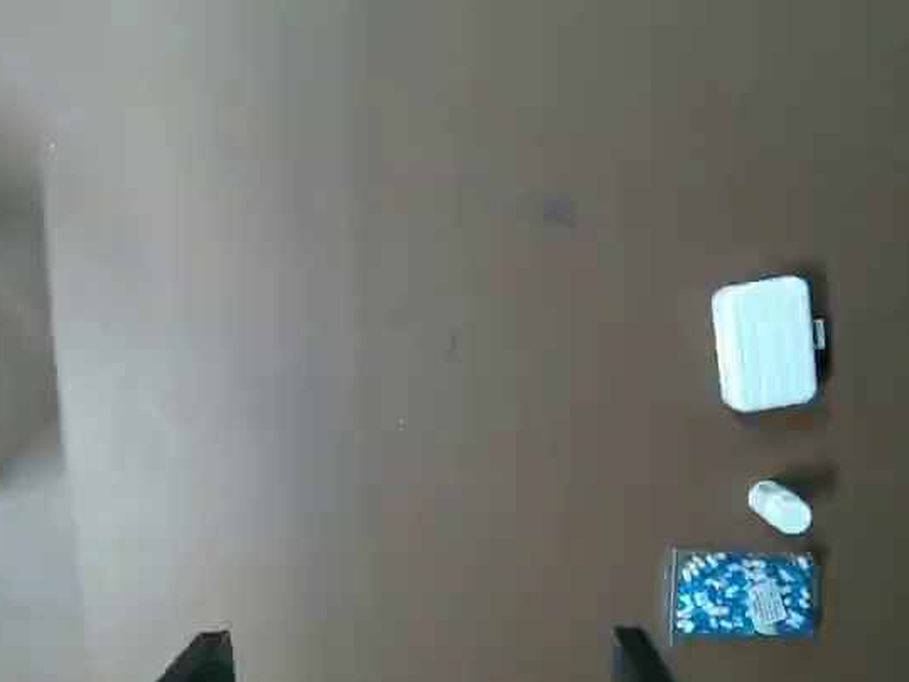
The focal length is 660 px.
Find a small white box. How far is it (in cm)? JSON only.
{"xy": [763, 326], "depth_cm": 53.6}
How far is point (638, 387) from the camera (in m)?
0.58
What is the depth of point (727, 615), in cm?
60.7
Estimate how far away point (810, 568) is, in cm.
59.9
